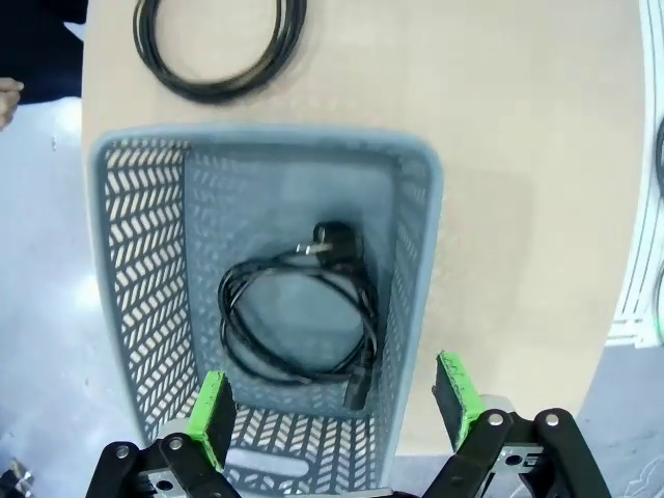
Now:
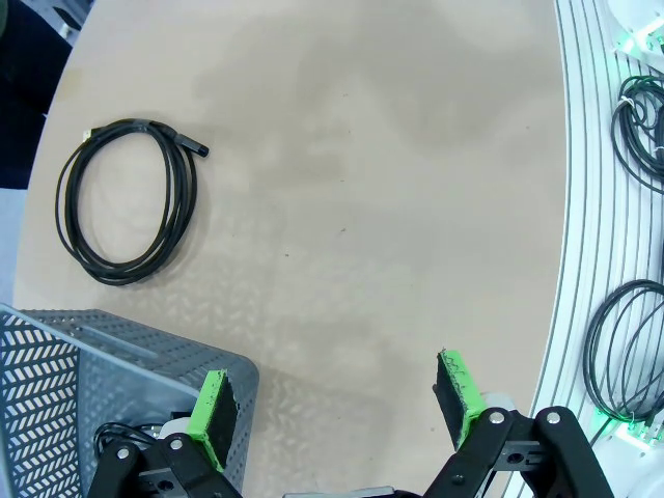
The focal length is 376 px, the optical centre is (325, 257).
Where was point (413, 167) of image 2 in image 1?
out of view
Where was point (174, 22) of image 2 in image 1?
out of view
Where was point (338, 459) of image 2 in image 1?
[481, 249]
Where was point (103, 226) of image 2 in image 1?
[199, 45]
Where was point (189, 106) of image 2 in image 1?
out of view
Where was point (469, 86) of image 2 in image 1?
out of view
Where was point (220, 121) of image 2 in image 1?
out of view
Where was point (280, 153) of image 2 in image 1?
out of view
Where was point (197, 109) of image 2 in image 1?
out of view
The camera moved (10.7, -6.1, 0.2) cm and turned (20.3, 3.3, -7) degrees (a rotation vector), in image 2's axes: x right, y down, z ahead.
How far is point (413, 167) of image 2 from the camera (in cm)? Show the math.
In image 1: out of view, so can't triangulate
Depth by eye: about 32.8 cm
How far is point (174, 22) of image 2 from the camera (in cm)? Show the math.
In image 1: out of view, so can't triangulate
Depth by eye: about 33.8 cm
